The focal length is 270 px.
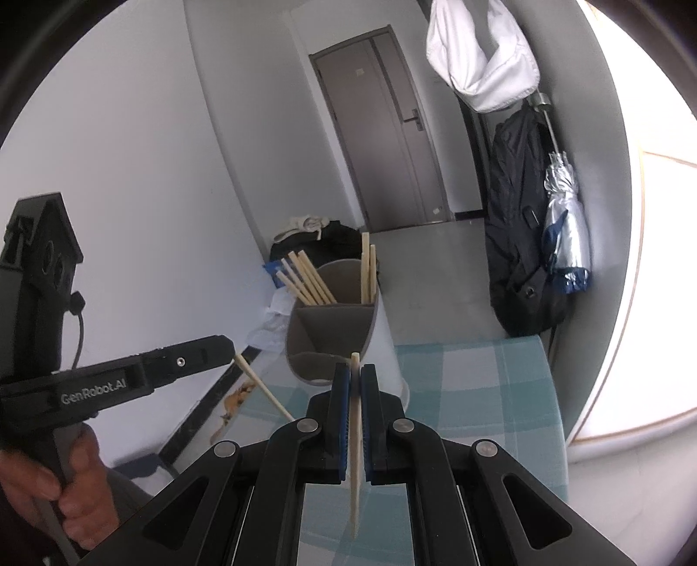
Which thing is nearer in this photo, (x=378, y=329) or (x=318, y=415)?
(x=318, y=415)

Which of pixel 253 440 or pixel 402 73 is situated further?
pixel 402 73

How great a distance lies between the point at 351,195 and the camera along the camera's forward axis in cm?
249.0

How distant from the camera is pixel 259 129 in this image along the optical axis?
1392 millimetres

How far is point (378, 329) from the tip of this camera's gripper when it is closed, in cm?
11.5

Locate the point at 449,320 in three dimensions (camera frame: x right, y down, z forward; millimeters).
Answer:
(409, 78, 1115)

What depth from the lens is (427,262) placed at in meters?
1.69

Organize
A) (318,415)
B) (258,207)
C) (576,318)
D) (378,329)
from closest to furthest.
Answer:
(318,415) → (378,329) → (576,318) → (258,207)

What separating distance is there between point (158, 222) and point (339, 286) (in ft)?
3.31

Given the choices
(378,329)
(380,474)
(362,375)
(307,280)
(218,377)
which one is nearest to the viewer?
(380,474)

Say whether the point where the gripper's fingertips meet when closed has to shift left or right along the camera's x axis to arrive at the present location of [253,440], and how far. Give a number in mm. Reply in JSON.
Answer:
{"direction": "left", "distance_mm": 142}

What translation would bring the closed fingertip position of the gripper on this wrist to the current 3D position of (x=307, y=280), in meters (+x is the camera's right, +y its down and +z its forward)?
(-0.055, -0.061, 0.174)

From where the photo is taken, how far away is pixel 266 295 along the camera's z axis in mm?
1423

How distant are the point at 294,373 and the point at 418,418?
152 millimetres

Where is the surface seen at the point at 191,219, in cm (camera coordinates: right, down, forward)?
(-73.2, -36.9, 99.9)

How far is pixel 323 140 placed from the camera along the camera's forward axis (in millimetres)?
2115

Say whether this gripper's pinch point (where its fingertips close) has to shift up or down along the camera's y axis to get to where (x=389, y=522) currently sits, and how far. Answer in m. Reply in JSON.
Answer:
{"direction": "down", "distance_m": 0.169}

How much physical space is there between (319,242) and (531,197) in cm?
110.7

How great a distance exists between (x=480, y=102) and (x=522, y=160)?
11.8 centimetres

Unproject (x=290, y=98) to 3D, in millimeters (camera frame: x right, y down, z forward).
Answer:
(-525, -1643, 1664)

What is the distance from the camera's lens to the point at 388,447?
0.07m

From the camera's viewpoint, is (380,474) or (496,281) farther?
(496,281)

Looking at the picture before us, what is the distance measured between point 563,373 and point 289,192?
1778 millimetres

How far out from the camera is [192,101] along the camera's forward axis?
0.89 m

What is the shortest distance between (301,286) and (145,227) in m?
0.96

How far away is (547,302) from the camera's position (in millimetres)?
412

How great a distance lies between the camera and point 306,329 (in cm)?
31.2
